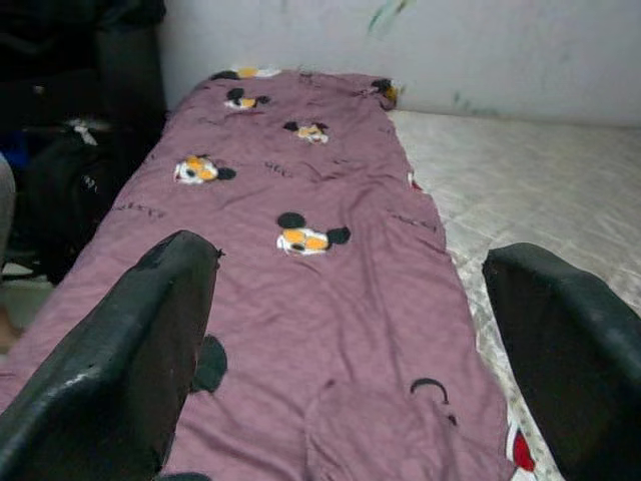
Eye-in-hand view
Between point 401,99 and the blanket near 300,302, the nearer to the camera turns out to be the blanket near 300,302.
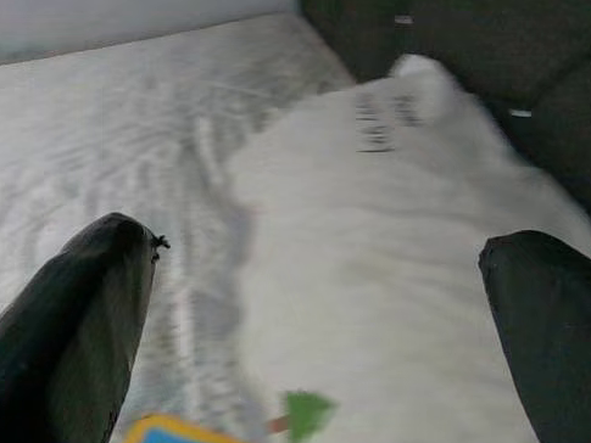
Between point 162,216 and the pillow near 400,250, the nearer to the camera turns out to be the pillow near 400,250.
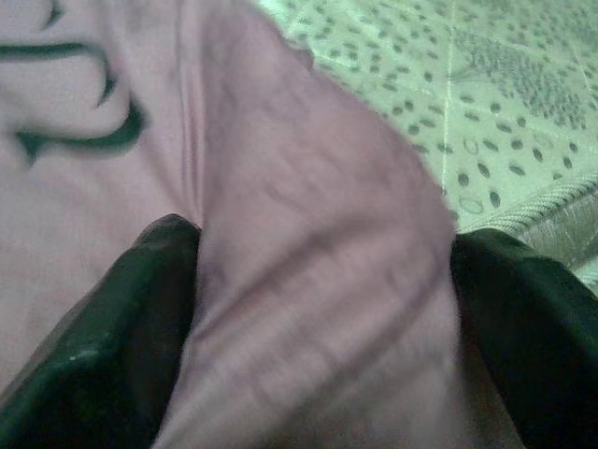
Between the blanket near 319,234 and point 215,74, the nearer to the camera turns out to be the blanket near 319,234.
